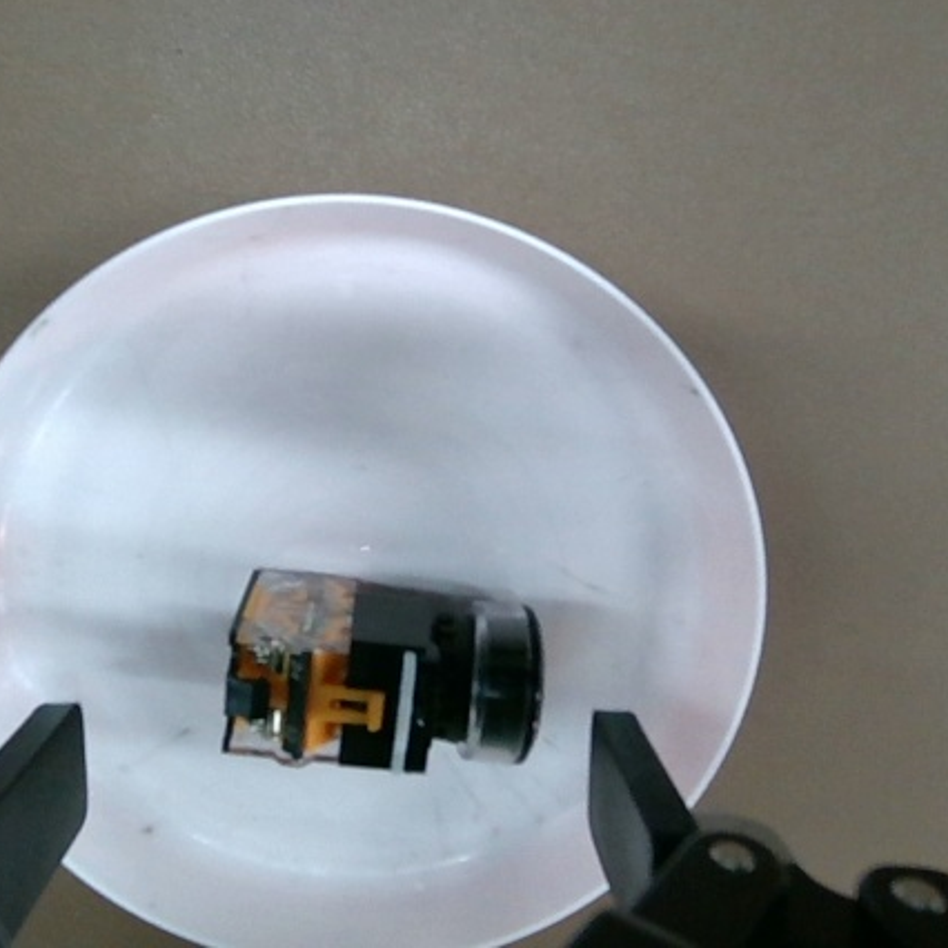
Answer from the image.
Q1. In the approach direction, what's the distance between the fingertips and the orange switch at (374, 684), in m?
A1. 0.013

